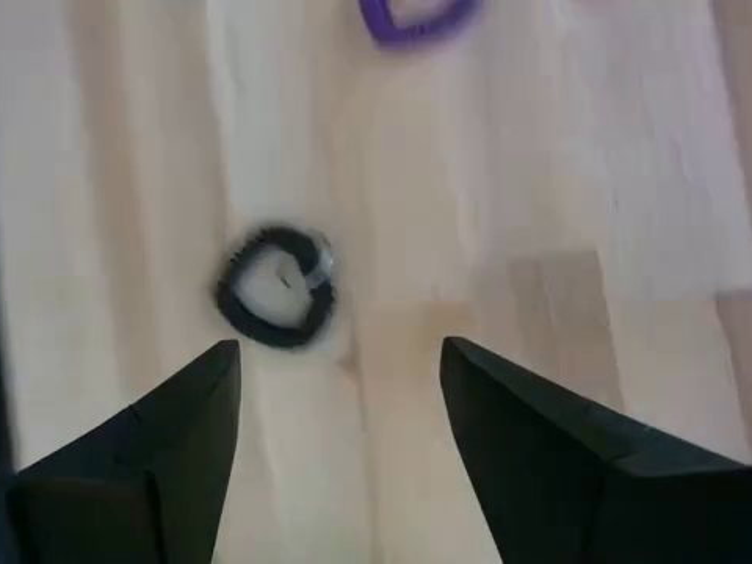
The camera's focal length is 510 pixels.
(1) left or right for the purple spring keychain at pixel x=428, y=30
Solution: Right
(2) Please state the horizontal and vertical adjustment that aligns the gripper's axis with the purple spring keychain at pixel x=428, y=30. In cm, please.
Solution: 3.5 cm right, then 7.6 cm up
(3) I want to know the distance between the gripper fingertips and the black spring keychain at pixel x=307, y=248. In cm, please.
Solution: 10.0 cm
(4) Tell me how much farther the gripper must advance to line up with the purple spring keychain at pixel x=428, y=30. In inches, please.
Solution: 4.3 in
